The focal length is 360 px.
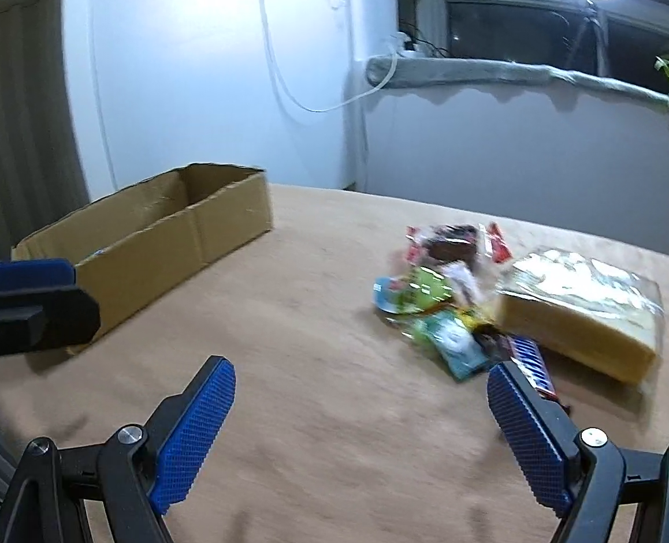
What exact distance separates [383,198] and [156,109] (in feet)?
1.067

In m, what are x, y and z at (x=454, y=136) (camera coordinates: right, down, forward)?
(0.267, -0.305, 0.730)

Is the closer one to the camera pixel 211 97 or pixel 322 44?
pixel 211 97

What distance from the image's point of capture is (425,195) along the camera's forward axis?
2.744 ft

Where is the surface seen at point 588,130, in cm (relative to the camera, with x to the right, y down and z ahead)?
(52.4, -29.6, 56.0)

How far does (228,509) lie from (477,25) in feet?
5.433

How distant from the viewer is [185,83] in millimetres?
422

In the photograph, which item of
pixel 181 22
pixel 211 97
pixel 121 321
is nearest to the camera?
pixel 121 321

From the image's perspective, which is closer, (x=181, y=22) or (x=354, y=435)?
(x=354, y=435)

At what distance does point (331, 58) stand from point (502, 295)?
0.709 m

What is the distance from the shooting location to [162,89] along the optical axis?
0.393 metres

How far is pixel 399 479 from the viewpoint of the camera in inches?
5.41

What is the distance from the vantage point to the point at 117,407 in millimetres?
178

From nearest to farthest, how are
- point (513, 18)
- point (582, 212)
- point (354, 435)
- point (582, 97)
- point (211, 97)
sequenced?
point (354, 435)
point (211, 97)
point (582, 97)
point (582, 212)
point (513, 18)

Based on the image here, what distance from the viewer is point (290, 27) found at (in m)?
0.556

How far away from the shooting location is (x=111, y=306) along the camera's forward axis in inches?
9.37

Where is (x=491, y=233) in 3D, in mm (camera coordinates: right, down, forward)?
(137, -33, 289)

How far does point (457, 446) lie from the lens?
0.148 metres

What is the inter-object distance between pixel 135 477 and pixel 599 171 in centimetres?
84.1

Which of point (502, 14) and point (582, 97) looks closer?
point (582, 97)

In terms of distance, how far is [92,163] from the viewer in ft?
1.087

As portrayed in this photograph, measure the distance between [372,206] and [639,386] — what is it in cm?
33.2

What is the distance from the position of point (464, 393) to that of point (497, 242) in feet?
0.494
